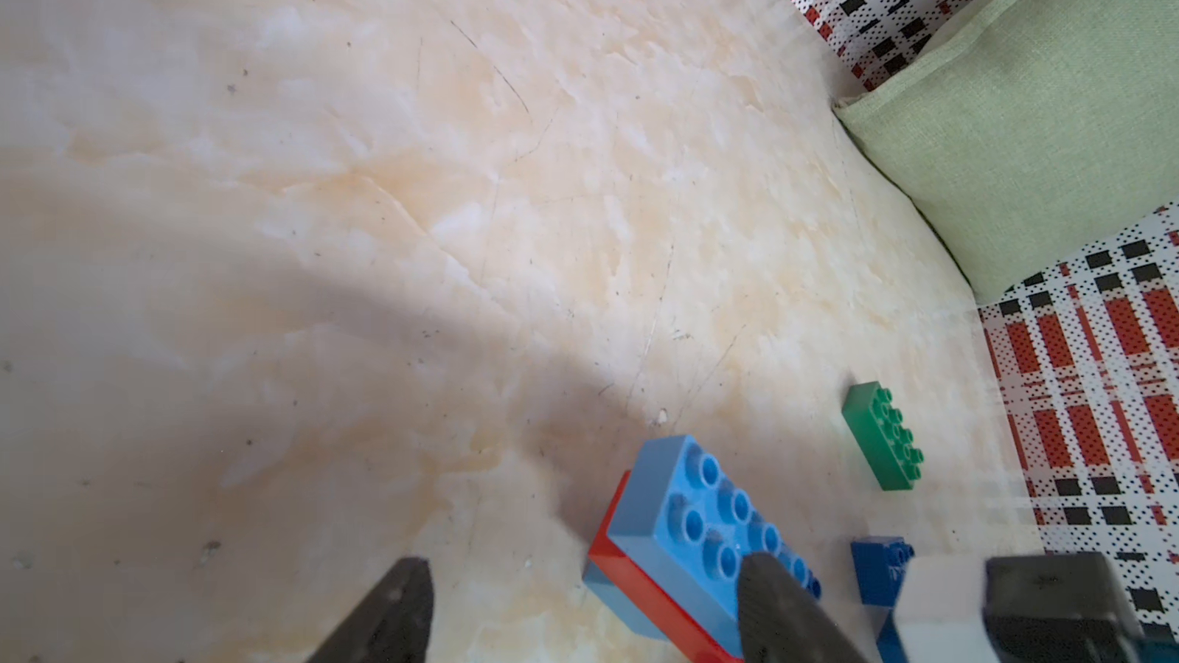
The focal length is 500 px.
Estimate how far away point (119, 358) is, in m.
0.118
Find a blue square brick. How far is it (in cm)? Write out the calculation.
Location: (686, 523)
Endpoints: (658, 585), (751, 503)
Apparent size = sqrt((751 - 658)**2 + (585 - 503)**2) = 124 px
Actual size ~ 3.8 cm
Depth = focal length * actual size / apparent size = 500 * 3.8 / 124 = 15.3 cm
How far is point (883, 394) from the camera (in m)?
0.337
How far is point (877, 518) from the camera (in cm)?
33.2
